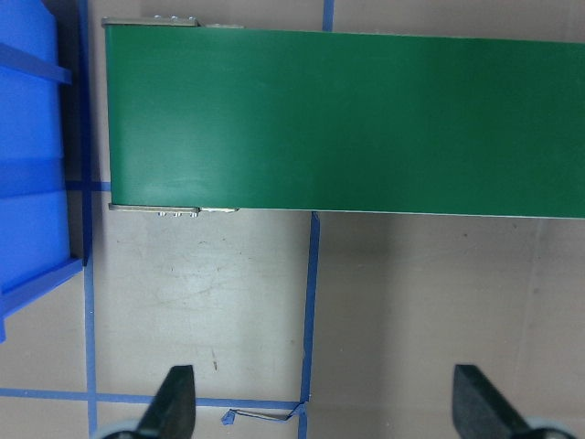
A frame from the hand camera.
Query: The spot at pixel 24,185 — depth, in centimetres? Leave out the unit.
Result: 36.2
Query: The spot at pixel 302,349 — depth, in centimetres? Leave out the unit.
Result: 47.0
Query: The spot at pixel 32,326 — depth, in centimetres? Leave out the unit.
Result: 46.2
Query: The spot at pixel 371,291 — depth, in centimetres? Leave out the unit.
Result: 46.1
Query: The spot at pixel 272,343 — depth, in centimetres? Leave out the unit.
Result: 46.9
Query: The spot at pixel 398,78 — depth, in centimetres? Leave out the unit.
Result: 36.1
